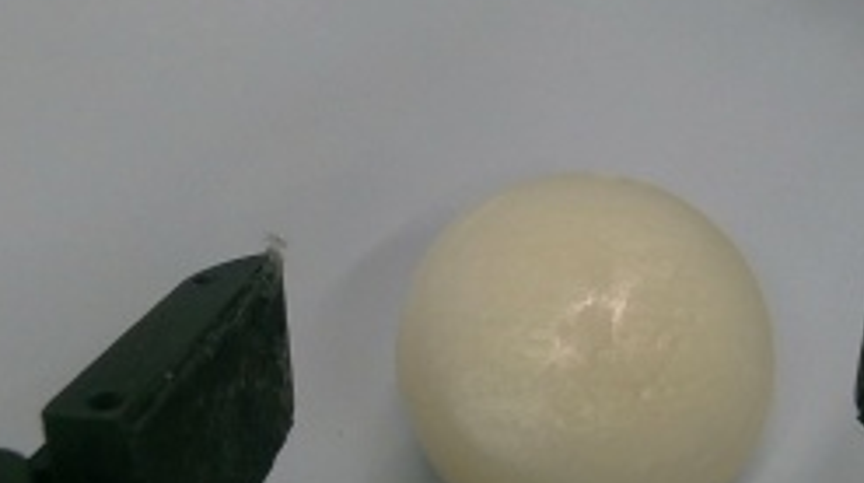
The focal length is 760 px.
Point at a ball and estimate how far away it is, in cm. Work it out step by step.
Position in the image: (589, 358)
Endpoints: (397, 362), (771, 362)
Apparent span = 771 − 397 = 374 px
Physical span ≈ 6.4 cm
Distance from the camera = focal length × physical span ÷ apparent span = 760 × 6.4 ÷ 374 = 13.0 cm
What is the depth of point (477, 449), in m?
0.119
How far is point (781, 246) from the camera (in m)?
0.178
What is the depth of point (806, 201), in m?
0.185
